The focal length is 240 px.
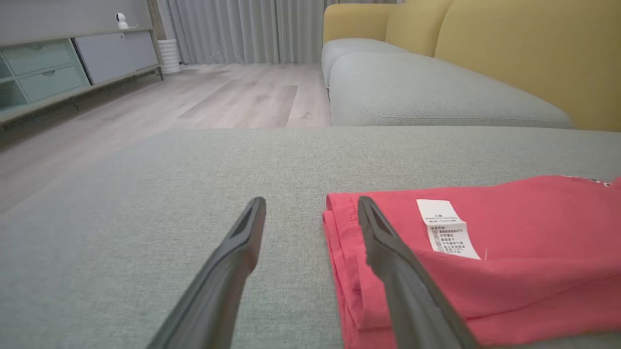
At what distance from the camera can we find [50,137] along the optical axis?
1.303 metres

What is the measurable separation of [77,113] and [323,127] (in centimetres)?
219.5

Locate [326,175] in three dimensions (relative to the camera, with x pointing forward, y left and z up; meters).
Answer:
(0.250, -0.016, 0.012)

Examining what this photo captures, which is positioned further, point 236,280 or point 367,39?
point 367,39

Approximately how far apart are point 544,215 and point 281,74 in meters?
2.860

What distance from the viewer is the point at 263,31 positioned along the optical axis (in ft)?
10.279

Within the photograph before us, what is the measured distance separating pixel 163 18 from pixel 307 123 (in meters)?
2.968

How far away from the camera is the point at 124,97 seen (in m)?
1.990

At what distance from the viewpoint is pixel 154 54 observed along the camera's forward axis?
2.328 m

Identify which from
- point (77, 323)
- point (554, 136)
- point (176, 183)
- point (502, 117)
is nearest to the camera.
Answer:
point (77, 323)

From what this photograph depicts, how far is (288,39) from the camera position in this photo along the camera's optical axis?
10.404ft

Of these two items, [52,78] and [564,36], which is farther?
[52,78]

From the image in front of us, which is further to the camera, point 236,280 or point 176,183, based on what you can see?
point 176,183

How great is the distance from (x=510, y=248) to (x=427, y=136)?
0.223m

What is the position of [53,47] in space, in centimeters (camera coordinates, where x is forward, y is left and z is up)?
(137.1, 160.9, 87.2)

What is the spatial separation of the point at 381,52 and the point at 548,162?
1263 mm

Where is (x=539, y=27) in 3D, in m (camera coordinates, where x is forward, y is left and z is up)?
(0.698, -0.719, 0.501)

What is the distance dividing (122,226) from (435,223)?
0.256 m

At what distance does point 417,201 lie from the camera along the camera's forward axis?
0.626 feet

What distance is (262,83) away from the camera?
230.4 cm

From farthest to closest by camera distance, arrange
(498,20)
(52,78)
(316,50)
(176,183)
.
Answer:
1. (316,50)
2. (52,78)
3. (498,20)
4. (176,183)

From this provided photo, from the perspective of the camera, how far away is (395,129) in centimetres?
37.5

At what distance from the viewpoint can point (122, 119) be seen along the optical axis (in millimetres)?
1523
